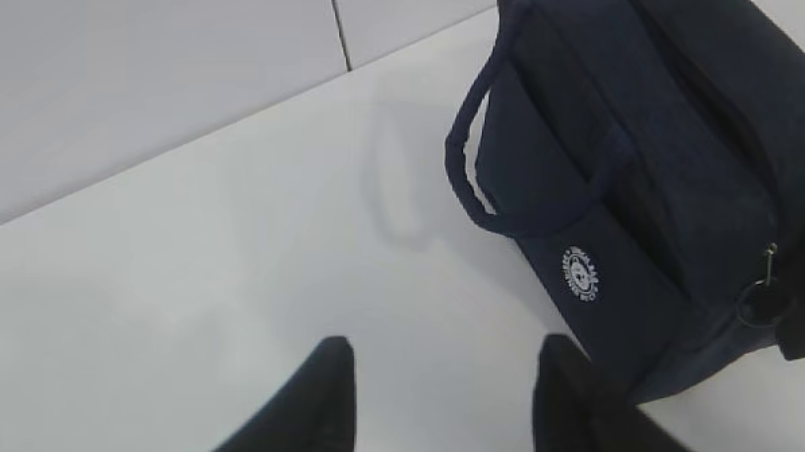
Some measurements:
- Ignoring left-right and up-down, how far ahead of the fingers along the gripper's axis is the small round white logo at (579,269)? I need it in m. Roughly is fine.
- About 0.24 meters.
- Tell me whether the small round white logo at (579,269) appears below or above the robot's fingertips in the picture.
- Above.
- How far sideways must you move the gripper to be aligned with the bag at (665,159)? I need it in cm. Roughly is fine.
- 10 centimeters to the right.
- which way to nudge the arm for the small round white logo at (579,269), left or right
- Right.
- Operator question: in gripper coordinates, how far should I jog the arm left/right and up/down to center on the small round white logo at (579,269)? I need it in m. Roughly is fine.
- 0.08 meters to the right, then 0.09 meters down.
